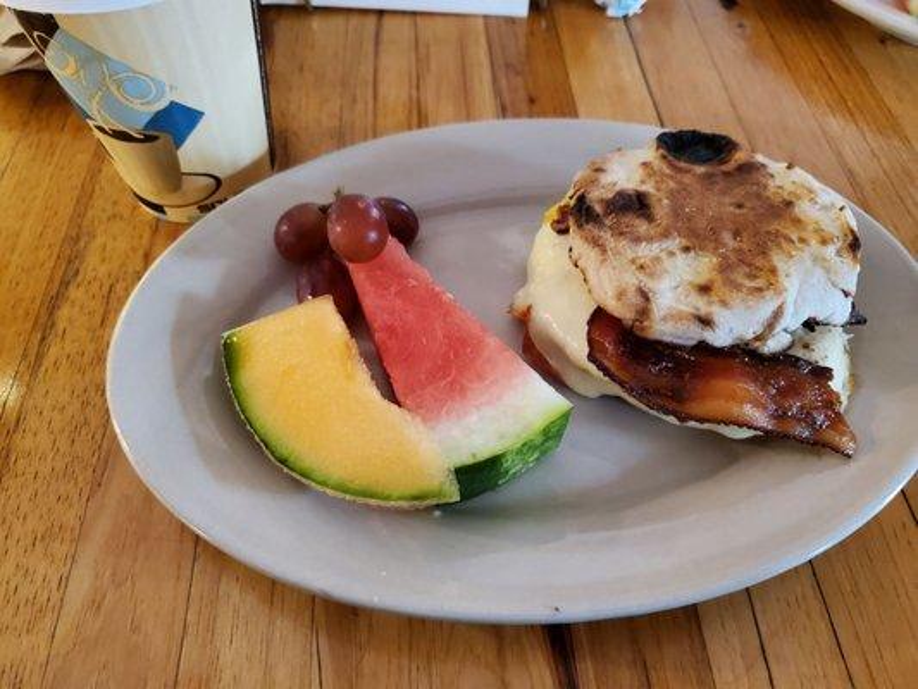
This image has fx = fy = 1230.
Check: the breakfast sandwich nearer than 560 mm to camera?
[A] No
[B] Yes
[B] Yes
Which object has the greater depth, point <662, 93> or point <262, 421>?
[A] point <262, 421>
[B] point <662, 93>
[B] point <662, 93>
Say whether point <231, 97> sits closer to the lens than point <293, 510> does.
[A] Yes
[B] No
[B] No
What's the distance between the watermelon slice at <459, 374> and the cantaloupe slice at <331, 410>?
[A] 47 mm
[B] 25 mm
[C] 167 mm
[D] 88 mm
[A] 47 mm
Range to the cantaloupe slice at <331, 410>?
[A] 382 mm
[B] 569 mm
[A] 382 mm
